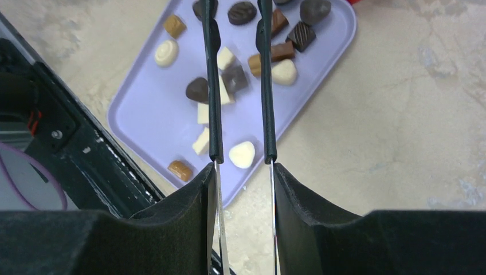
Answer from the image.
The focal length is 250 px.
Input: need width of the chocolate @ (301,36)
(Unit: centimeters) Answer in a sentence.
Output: The estimated width of the chocolate @ (301,36) is 2.6 centimetres.
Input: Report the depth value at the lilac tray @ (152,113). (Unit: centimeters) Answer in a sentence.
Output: Measured from the camera, the lilac tray @ (152,113) is 35.0 centimetres away.
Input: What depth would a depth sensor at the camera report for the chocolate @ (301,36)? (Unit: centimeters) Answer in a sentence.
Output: The chocolate @ (301,36) is at a depth of 28.5 centimetres.
